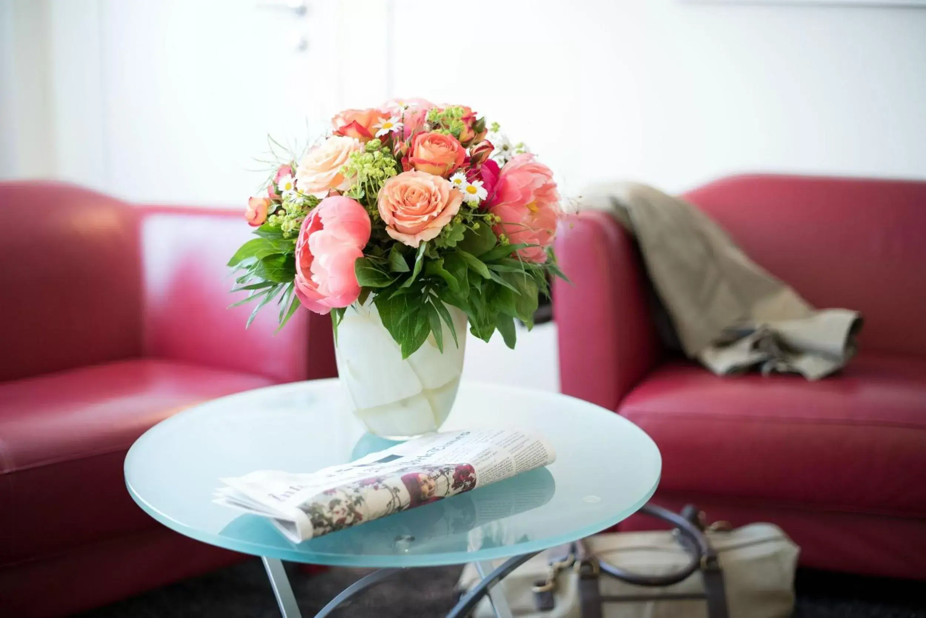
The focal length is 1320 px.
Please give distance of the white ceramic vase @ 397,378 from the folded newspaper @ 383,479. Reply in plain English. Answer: It's about 21 centimeters.
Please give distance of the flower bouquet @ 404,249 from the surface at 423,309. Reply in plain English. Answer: It's about 7 centimeters.
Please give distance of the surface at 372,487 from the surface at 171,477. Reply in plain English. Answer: It's about 27 centimeters.
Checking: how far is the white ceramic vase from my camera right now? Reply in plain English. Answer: Approximately 154 centimeters.
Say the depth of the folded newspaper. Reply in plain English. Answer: Around 136 centimeters.
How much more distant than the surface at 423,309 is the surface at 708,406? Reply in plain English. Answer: My estimate is 56 centimeters.
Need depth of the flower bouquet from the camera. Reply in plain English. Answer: I'd say 148 centimeters.
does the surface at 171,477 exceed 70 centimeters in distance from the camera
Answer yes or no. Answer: yes
